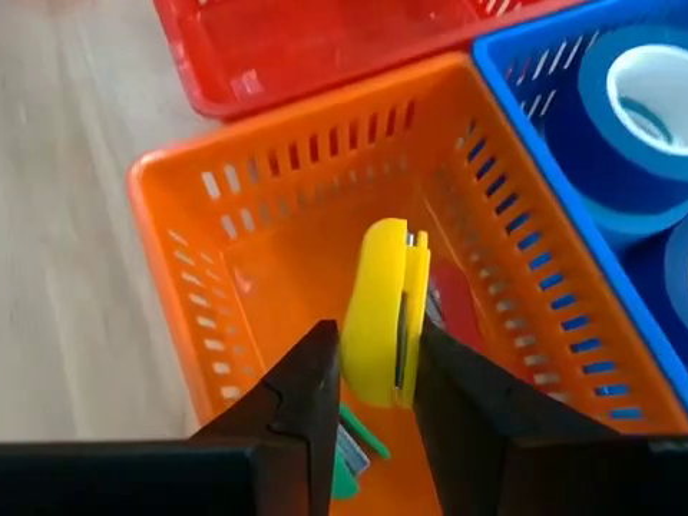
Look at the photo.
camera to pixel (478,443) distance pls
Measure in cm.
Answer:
6.8 centimetres from the camera.
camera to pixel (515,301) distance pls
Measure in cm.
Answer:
16.2 centimetres from the camera.
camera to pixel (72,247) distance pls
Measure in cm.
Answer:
18.0 centimetres from the camera.
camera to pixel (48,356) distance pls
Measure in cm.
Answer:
16.7 centimetres from the camera.
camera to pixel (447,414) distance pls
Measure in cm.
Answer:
7.9 centimetres from the camera.
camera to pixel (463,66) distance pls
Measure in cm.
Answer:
14.6 centimetres from the camera.
